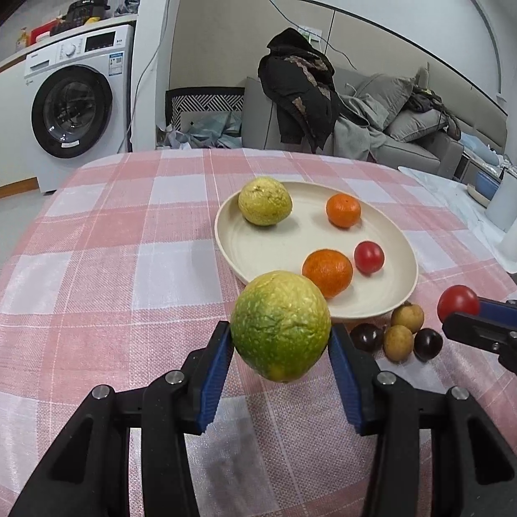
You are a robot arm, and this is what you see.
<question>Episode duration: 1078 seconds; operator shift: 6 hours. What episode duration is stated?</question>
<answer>The stated episode duration is 1078 seconds.</answer>
<question>How far back from the lens is the red tomato at (369, 257)? (in metres) Digits only.</question>
<answer>0.221</answer>
<question>Would you say the yellow-green citrus at (266, 200) is wider than 0.02 m?</question>
<answer>yes</answer>
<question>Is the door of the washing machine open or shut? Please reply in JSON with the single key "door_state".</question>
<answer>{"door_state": "shut"}</answer>
<question>Measure how far the green-yellow citrus fruit at (279, 326) and the red tomato at (369, 257) are from each other. (in metres) Digits only.</question>
<answer>0.150</answer>
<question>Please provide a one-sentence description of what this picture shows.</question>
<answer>A robotic gripper is positioned over a table with a checked cloth, where fruits and a plate are arranged, with a washing machine and a sofa in the background.</answer>
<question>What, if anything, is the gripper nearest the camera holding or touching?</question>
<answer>A green-yellow round fruit</answer>
